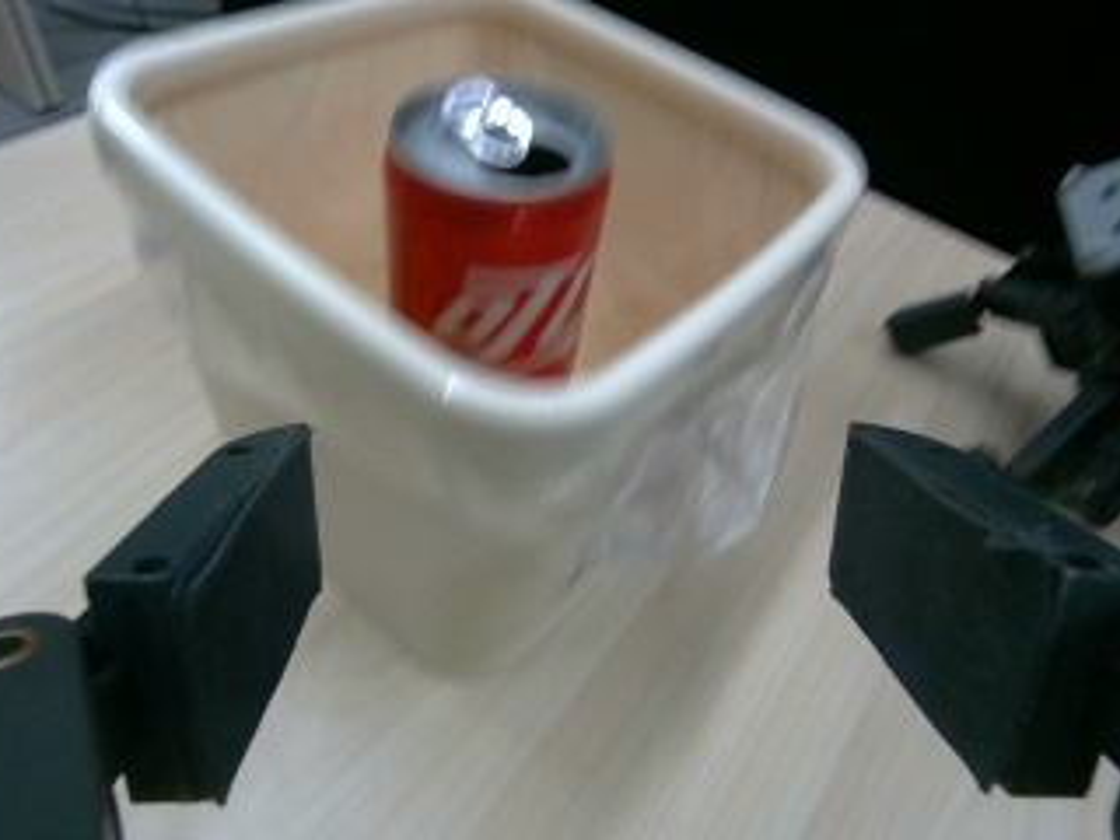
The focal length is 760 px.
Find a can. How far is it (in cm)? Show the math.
Location: (498, 246)
Edge pixels: (461, 351), (514, 86)
Size in pixels = sqrt((514 - 461)^2 + (351 - 86)^2) = 270 px
Real size ≈ 6.7 cm
Distance = focal length * real size / size in pixels = 760 * 6.7 / 270 = 18.9 cm
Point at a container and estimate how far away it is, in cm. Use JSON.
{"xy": [306, 383], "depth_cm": 16.9}
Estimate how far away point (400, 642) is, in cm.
25.6
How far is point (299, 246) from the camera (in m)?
0.260
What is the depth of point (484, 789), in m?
0.235
